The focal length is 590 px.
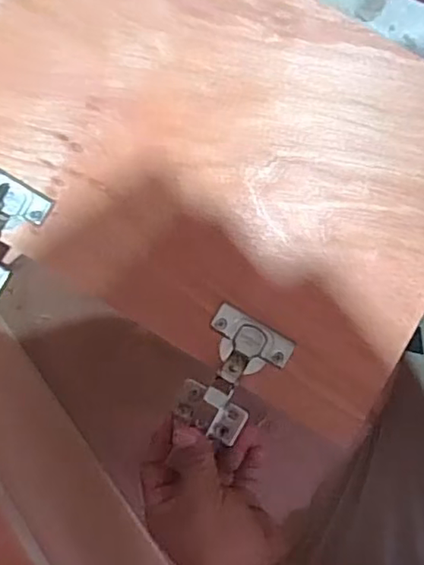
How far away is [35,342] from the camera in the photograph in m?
0.92

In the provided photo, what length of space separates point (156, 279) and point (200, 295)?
0.03 m

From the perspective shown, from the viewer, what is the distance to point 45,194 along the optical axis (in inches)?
18.10

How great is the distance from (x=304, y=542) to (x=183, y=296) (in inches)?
9.81

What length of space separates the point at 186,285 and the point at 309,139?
146 millimetres

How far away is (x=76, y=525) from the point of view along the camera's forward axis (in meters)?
0.66

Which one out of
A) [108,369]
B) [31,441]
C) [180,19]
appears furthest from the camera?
[108,369]

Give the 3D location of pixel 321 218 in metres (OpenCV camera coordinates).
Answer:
(0.084, -0.049, 0.439)

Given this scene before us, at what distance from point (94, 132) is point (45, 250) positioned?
0.320 ft

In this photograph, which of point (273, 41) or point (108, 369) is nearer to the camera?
point (273, 41)

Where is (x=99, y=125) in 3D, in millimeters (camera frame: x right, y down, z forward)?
(-84, -120, 461)

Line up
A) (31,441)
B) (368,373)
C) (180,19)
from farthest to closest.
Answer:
(31,441) → (180,19) → (368,373)

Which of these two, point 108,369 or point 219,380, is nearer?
point 219,380

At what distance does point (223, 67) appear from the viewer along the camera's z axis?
458mm

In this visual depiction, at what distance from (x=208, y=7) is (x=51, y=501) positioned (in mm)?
507

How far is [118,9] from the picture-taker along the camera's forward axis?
0.47 meters

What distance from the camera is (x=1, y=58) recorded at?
1.554 ft

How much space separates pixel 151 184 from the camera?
1.482 feet

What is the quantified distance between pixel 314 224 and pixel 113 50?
206mm

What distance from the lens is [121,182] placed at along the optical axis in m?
0.45

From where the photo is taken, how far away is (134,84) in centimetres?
46.3

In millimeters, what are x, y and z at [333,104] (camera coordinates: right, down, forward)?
(94, -137, 447)

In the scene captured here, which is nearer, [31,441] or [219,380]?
[219,380]
